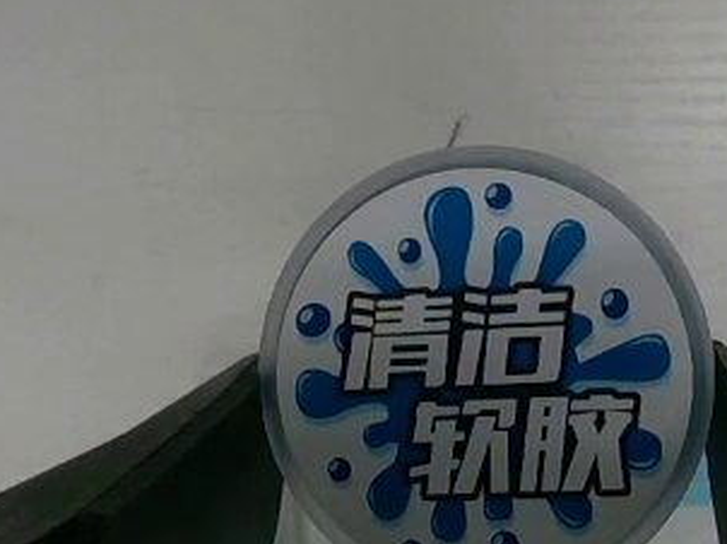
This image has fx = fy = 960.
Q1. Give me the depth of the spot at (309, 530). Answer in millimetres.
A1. 265mm.

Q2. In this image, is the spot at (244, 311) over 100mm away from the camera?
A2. Yes.

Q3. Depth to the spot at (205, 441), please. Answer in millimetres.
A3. 113mm.

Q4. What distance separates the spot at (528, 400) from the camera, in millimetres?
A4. 129mm.

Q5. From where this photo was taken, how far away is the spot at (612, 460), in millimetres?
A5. 126mm.

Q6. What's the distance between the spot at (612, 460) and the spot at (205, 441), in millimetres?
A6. 53mm.

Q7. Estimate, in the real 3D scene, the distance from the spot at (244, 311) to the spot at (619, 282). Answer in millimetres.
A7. 157mm.

